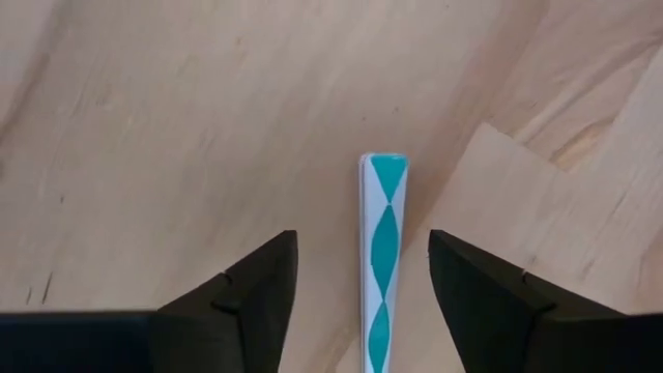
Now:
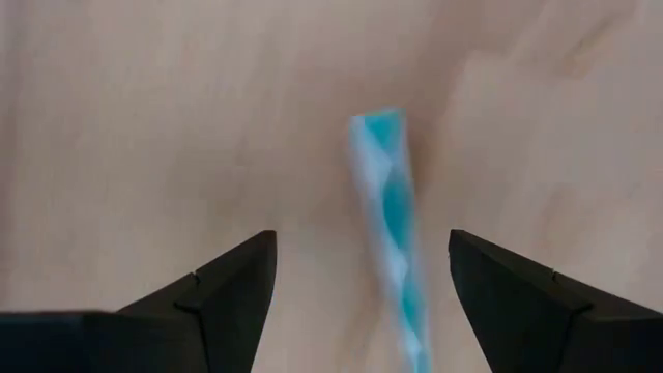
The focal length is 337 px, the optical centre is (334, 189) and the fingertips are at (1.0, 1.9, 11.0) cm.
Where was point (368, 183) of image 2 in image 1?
[364, 216]
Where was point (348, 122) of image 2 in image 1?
[358, 157]
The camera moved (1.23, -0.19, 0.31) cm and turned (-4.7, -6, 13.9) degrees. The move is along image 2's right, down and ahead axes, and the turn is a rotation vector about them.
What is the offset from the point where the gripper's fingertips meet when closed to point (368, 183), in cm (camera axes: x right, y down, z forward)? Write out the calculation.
In image 1: (364, 216)
Lens distortion: small
Corrected for the turn = (364, 216) rotated by (4.7, 6, -13.9) degrees = (402, 176)
Disparity in x = 402 - 368 = 34 px
Pixels from centre = 402 - 334 = 68 px
Depth = (focal length * move right - pixels from centre * move ahead) / disparity = (337 * 1.23 - 68 * 0.31) / 34 = (414.51 - 21.08) / 34 = 393.43 / 34 = 11.6 cm
Right of the camera = (x - centre x) * depth / focal length = (368 - 334) * 11.6 / 337 = 1.2 cm
Down from the camera = (y - centre y) * depth / focal length = (183 - 189) * 11.6 / 337 = -0.2 cm
Offset = (right, down, depth) - fingertips = (1.2, -0.2, 11.6) - (1.0, 1.9, 11.0) = (0.2, -2.1, 0.6) cm
Is that point where the fingertips would close? maybe
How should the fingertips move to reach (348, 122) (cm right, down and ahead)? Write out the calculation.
In image 1: (358, 157)
Lens distortion: small
Corrected for the turn = (358, 157) rotated by (4.7, 6, -13.9) degrees = (382, 119)
Disparity in x = 382 - 348 = 34 px
Pixels from centre = 382 - 334 = 48 px
Depth = (focal length * move right - pixels from centre * move ahead) / disparity = (337 * 1.23 - 48 * 0.31) / 34 = (414.51 - 14.88) / 34 = 399.63 / 34 = 11.8 cm
Right of the camera = (x - centre x) * depth / focal length = (348 - 334) * 11.8 / 337 = 0.5 cm
Down from the camera = (y - centre y) * depth / focal length = (122 - 189) * 11.8 / 337 = -2.3 cm
Offset = (right, down, depth) - fingertips = (0.5, -2.3, 11.8) - (1.0, 1.9, 11.0) = (-0.5, -4.2, 0.8) cm
Is that point where the fingertips would close? no
